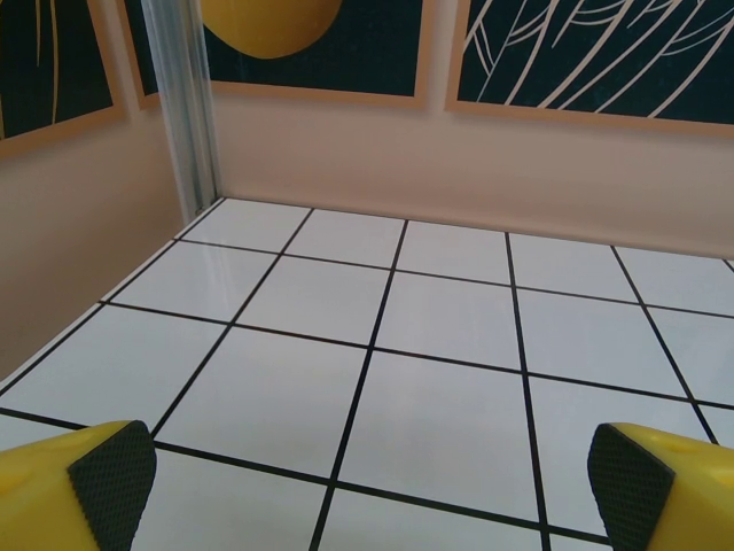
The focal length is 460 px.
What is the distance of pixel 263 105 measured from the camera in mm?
480

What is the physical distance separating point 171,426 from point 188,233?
230 mm

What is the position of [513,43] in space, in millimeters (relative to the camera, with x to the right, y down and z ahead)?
(133, -211, 403)

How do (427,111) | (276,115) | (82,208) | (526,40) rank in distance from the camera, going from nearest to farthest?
(82,208) < (526,40) < (427,111) < (276,115)

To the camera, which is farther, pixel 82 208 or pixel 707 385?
pixel 82 208

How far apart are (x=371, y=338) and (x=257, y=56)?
1.055 ft

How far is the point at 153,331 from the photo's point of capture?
31.1 cm

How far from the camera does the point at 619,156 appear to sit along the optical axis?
0.433 m

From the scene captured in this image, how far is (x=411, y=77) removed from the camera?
1.431ft

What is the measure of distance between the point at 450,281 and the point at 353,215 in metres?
0.147

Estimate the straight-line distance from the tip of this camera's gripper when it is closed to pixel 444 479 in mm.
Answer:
151

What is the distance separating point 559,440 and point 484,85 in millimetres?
325

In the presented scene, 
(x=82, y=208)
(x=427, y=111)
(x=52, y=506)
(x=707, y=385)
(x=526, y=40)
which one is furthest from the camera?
(x=427, y=111)

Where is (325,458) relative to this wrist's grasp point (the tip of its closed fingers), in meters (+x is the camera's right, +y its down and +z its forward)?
(-0.022, 0.058, 0.138)

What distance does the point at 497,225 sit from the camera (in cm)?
49.3

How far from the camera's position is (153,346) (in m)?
0.297

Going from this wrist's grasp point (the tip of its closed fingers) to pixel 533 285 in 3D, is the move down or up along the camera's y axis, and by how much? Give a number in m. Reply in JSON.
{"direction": "up", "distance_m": 0.028}

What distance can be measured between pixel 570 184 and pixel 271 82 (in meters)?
0.323

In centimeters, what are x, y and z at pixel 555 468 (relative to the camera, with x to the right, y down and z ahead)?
(9.8, 9.8, 23.1)

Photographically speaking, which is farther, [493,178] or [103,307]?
[493,178]

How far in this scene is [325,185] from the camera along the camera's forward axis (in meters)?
0.511

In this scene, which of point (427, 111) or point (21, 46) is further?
point (427, 111)

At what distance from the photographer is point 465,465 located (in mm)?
231

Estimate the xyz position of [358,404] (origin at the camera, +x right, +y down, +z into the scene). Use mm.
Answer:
(-4, 73, 263)

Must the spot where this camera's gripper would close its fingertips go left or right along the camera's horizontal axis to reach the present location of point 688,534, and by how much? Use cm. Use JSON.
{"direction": "right", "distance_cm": 4.7}

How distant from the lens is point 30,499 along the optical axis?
6.3cm

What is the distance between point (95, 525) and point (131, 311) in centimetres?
27.9
